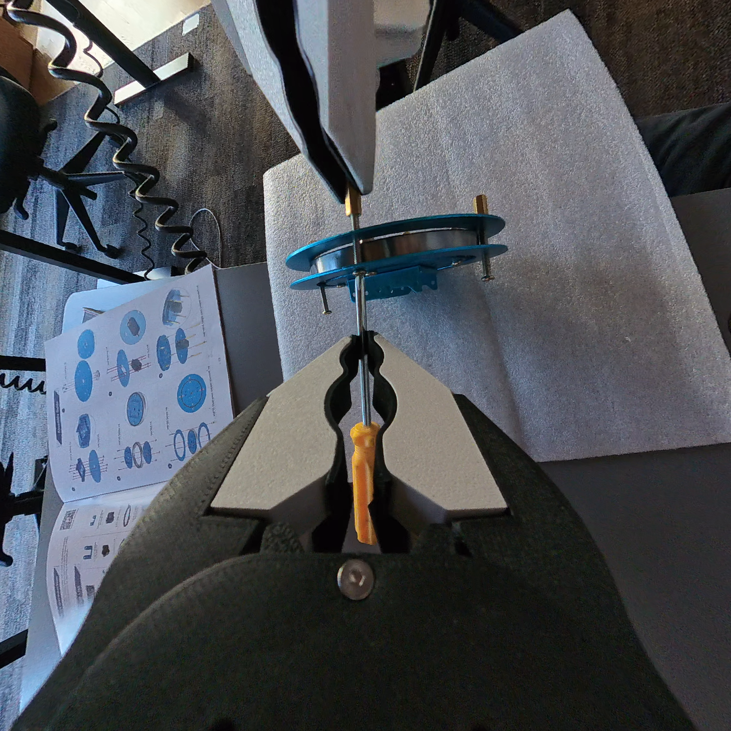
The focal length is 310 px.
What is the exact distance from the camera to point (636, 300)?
17.9 centimetres

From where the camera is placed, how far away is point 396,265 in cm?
13.3

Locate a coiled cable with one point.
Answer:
(130,158)

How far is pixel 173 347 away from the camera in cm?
32.9

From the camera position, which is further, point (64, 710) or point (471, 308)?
point (471, 308)

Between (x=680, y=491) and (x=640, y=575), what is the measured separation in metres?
0.051

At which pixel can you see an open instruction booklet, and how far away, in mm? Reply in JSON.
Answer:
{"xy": [134, 395], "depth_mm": 342}

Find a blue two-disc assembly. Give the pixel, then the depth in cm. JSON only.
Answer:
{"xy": [395, 253], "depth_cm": 12.0}

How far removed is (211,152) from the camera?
1373 mm

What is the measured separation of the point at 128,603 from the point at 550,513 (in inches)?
3.11

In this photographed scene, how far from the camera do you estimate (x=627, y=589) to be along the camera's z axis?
172 mm

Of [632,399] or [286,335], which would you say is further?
[286,335]

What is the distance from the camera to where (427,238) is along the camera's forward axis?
0.120m

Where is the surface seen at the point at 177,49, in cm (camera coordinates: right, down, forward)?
(-93.1, -157.1, 152.3)

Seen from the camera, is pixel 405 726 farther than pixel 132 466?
No

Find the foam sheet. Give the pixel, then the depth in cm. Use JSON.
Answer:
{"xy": [554, 316], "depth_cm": 19.4}

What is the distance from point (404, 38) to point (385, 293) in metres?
0.103

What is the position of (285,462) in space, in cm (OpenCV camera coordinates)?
(-1.9, 2.4, 7.5)

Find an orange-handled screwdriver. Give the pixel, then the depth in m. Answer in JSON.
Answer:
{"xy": [364, 474], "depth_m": 0.148}

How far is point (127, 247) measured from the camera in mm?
1556

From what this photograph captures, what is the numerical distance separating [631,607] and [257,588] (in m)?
0.227

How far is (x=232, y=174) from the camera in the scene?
51.83 inches
